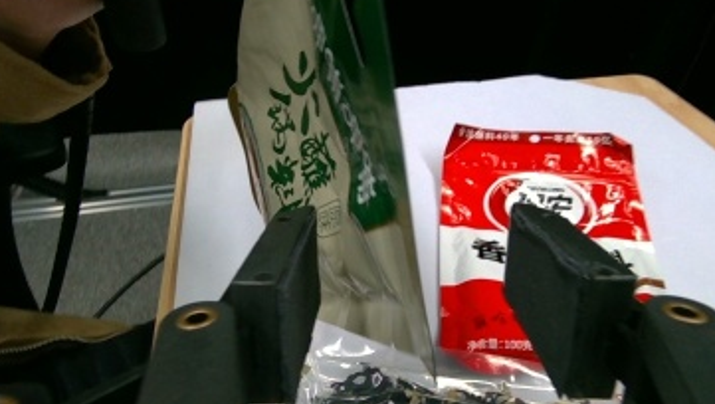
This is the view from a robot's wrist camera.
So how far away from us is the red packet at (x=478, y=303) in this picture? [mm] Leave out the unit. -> 267
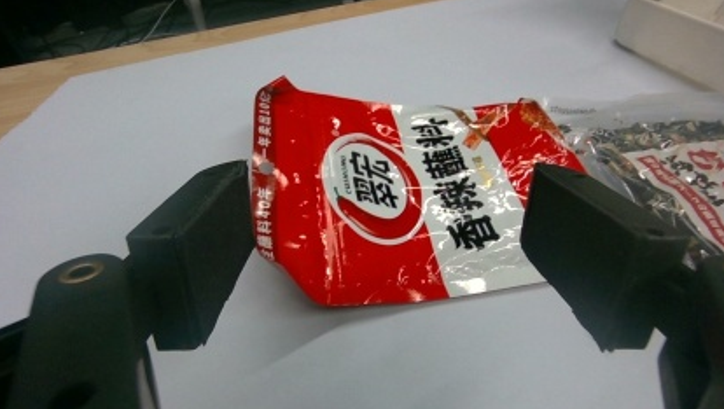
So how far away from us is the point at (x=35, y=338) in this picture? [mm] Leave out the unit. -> 54
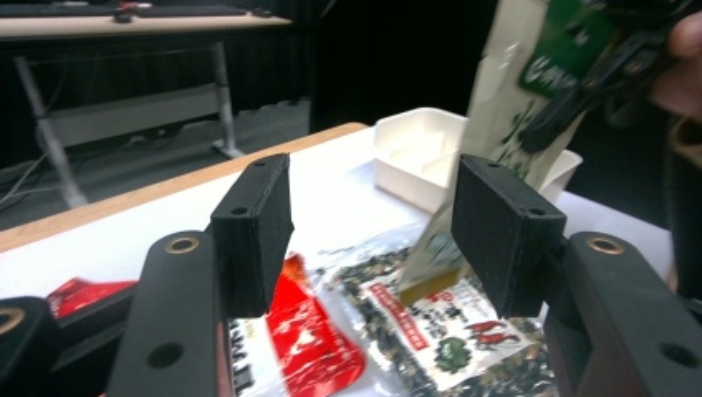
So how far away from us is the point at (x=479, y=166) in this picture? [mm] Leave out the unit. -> 100
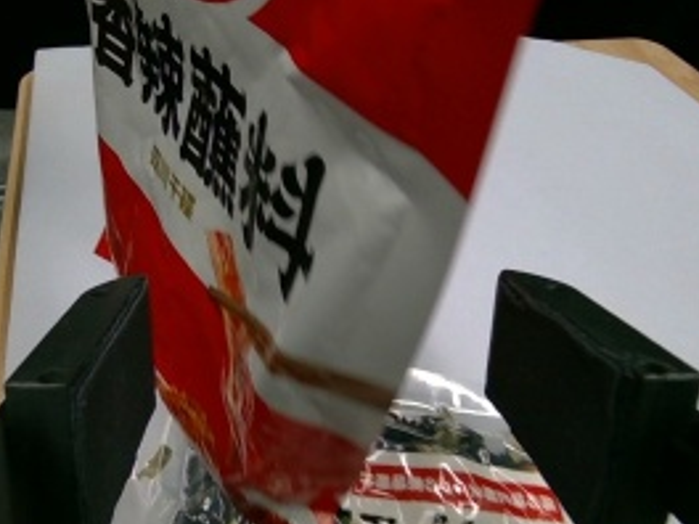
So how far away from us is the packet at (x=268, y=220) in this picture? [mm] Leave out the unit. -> 94
